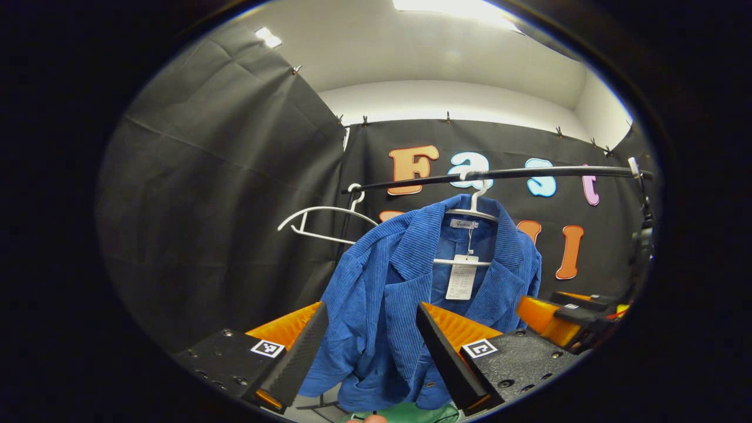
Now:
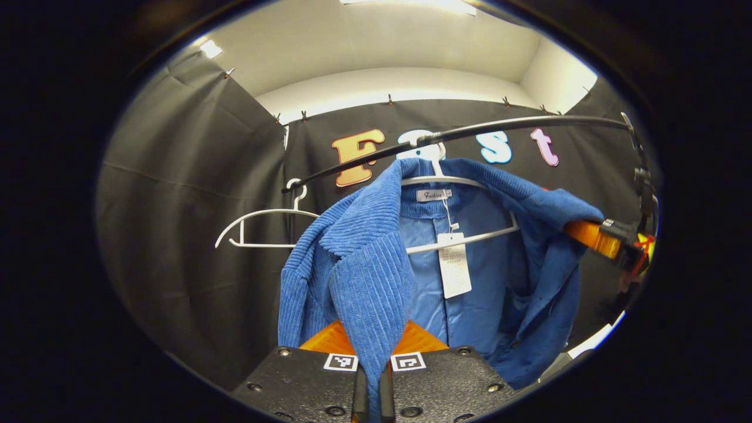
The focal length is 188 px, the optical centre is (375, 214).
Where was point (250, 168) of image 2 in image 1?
[311, 163]
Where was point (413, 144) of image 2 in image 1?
[462, 178]
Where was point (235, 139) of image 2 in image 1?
[300, 135]
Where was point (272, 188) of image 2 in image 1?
[328, 184]
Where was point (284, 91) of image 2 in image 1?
[347, 91]
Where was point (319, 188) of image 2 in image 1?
[371, 192]
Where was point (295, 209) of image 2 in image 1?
[351, 210]
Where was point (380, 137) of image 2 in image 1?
[435, 154]
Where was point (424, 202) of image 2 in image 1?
[454, 228]
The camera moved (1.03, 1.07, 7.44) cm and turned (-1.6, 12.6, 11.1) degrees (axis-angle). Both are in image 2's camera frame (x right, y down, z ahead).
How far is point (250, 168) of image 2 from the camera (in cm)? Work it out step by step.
In image 1: (311, 163)
Lens distortion: too large to triangulate
Estimated depth: about 67.7 cm
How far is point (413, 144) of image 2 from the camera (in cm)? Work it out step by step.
In image 1: (462, 178)
Lens distortion: too large to triangulate
Estimated depth: about 26.2 cm
